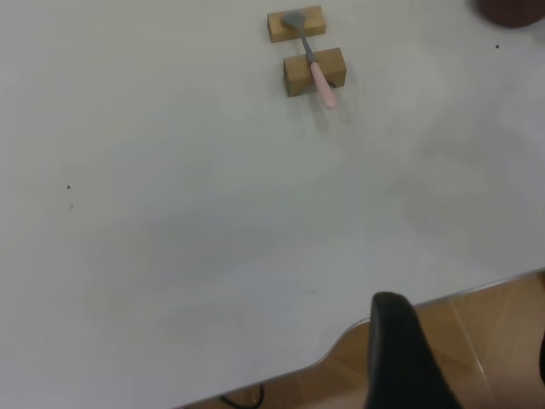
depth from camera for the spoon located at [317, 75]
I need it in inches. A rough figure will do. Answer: 20 in
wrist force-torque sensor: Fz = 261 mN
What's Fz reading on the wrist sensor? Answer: 261 mN
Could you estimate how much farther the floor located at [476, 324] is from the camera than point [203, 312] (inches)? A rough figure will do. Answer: 32 in
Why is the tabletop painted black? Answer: It isn't, the tabletop is white
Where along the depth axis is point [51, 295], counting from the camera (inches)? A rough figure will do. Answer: 18 in
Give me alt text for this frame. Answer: A small utensil rests across two wooden blocks on a table, with a dark gripper finger in the foreground.
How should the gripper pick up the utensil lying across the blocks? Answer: Pinch the handle gently, lift straight up
